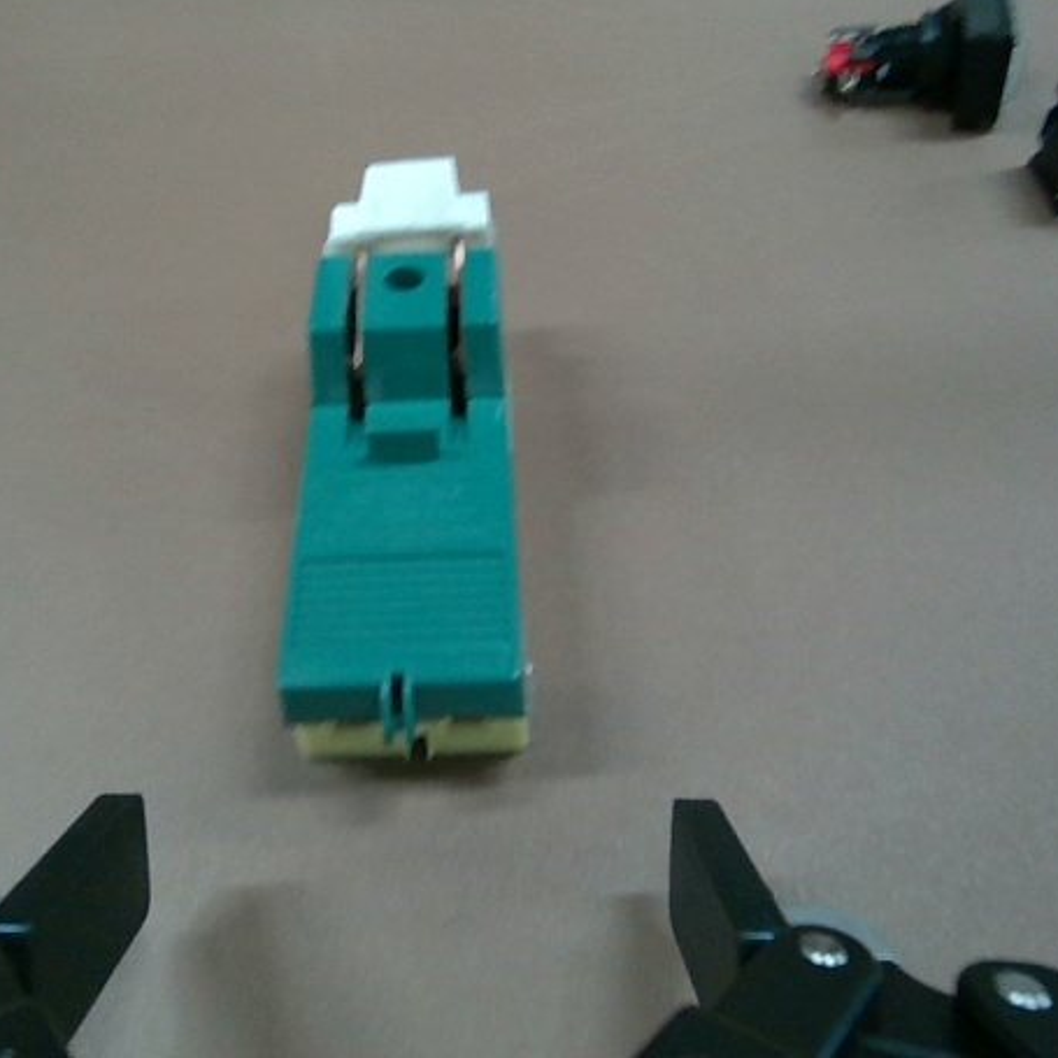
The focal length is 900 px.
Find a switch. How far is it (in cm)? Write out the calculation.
Location: (405, 524)
Endpoints: (305, 460), (512, 460)
Span in the image = 512 - 305 = 207 px
Actual span ≈ 4.3 cm
Depth = focal length · actual span / span in the image = 900 · 4.3 / 207 = 18.7 cm
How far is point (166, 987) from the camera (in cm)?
15.2
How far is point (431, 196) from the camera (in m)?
0.216
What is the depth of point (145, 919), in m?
0.150
